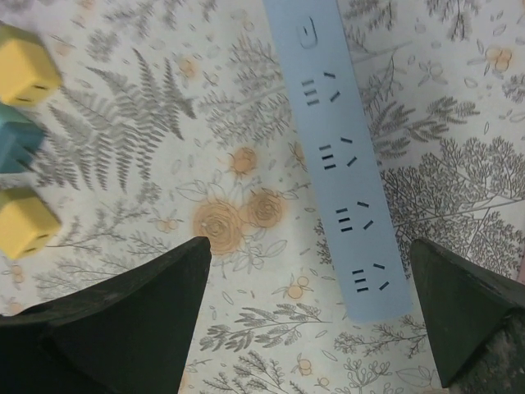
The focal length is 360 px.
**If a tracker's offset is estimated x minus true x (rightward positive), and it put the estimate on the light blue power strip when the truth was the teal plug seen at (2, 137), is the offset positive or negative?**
positive

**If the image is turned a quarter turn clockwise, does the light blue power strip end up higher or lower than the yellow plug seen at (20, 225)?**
lower

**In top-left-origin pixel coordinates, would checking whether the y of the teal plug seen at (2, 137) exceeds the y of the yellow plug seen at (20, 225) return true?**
no

